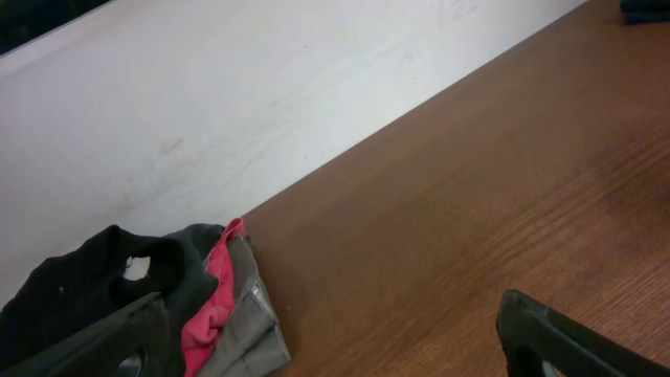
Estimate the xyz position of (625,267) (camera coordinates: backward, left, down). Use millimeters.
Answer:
(-247, -213, 58)

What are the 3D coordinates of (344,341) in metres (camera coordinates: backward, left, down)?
(-0.305, -0.008, 0.137)

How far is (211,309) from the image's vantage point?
0.34 meters

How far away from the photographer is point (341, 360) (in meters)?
0.29

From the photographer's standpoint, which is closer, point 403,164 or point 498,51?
point 403,164

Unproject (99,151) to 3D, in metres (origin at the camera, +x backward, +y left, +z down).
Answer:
(-0.523, 0.367, -0.059)

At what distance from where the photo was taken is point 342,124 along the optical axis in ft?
2.12

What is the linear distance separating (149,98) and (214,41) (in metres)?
0.14

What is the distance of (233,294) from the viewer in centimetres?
37.4

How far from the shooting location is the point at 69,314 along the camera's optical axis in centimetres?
30.2

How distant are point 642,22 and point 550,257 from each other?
0.53 meters

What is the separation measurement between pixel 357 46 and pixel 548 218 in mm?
438

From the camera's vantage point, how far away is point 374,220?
0.44m

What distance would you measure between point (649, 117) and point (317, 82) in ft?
1.50

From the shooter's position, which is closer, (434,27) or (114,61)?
(114,61)

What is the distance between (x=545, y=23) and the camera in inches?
28.72

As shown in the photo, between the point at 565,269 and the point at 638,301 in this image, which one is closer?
the point at 638,301

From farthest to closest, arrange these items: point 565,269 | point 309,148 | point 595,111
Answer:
1. point 309,148
2. point 595,111
3. point 565,269

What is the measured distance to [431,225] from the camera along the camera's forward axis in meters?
0.38

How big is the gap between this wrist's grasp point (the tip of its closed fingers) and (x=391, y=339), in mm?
218

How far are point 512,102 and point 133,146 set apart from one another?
601mm

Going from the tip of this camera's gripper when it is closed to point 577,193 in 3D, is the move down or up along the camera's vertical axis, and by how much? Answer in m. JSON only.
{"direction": "up", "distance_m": 0.030}

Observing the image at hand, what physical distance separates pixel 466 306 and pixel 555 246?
0.09 meters

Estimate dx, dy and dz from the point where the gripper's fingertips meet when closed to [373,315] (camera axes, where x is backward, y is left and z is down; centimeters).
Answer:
(-22.0, -3.5, 8.4)

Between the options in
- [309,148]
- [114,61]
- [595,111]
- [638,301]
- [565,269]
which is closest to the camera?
[638,301]

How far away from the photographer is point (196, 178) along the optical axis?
0.58 meters

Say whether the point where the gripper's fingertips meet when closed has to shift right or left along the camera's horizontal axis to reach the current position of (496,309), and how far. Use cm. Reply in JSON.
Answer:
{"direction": "right", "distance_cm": 12.7}
